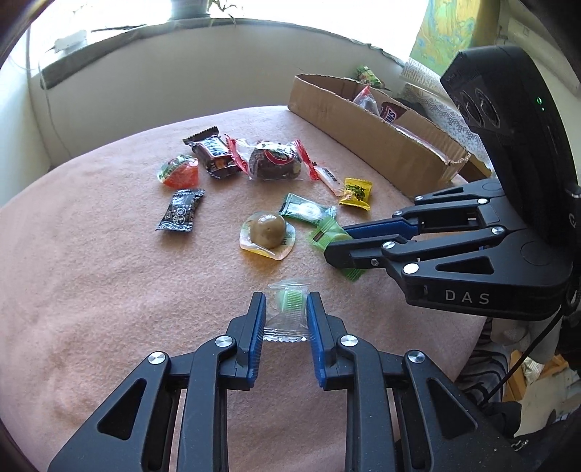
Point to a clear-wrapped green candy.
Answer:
[289, 303]

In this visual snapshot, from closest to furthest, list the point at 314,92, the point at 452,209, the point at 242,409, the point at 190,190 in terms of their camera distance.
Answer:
the point at 242,409, the point at 452,209, the point at 190,190, the point at 314,92

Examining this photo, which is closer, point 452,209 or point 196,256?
point 452,209

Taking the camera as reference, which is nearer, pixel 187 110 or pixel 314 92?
pixel 314 92

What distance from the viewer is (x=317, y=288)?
143 mm

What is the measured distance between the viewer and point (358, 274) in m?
0.153

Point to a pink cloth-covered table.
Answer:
(91, 276)

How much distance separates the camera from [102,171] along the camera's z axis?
7.20 inches

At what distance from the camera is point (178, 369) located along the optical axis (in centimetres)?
6.4

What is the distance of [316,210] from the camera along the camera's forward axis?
0.184m

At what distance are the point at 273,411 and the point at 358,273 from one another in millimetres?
108

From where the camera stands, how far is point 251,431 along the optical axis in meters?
0.084

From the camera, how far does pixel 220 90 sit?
57.2cm

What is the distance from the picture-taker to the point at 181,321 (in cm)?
11.5

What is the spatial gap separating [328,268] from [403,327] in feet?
0.226

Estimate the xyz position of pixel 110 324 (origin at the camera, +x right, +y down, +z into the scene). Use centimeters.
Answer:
(-11.1, 5.3, 10.1)

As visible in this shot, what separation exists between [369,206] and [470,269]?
0.428ft

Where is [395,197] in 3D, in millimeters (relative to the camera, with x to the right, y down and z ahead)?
(116, -46, 214)

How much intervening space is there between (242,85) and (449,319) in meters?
0.785
